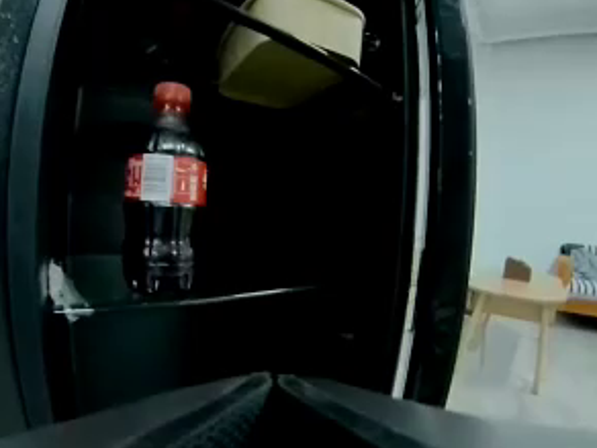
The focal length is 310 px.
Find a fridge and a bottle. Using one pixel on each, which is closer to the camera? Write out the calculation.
Fridge: pixel (274, 293), depth ≈ 27.5 cm
Bottle: pixel (164, 176), depth ≈ 21.1 cm
Depths: 21.1 < 27.5
Closer: bottle
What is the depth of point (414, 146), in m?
0.325
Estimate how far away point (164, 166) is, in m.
0.211
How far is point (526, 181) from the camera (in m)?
2.584
